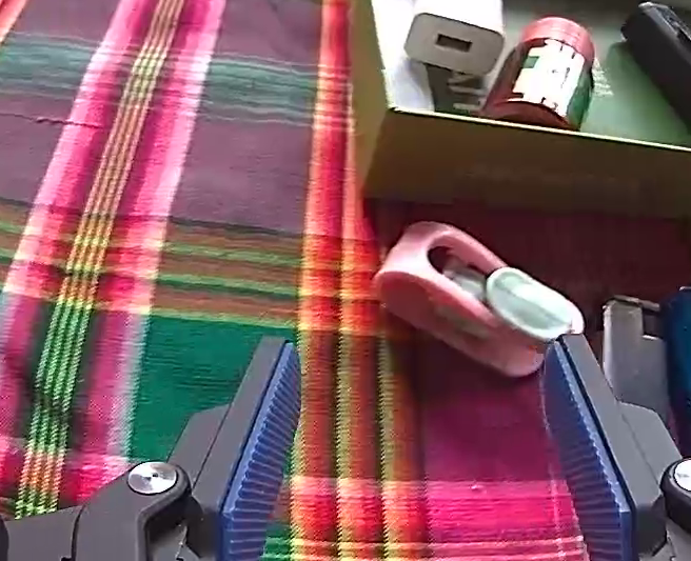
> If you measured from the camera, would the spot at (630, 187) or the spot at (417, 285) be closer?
The spot at (417, 285).
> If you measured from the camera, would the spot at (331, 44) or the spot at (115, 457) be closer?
The spot at (115, 457).
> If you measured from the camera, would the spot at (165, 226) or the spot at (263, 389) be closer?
The spot at (263, 389).
